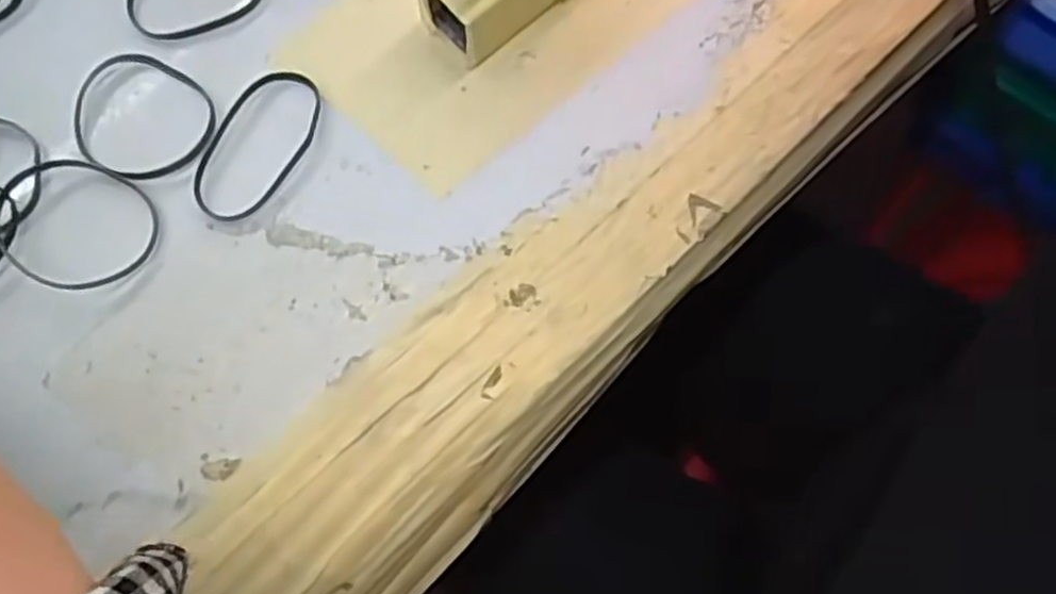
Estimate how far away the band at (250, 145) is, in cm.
35.0
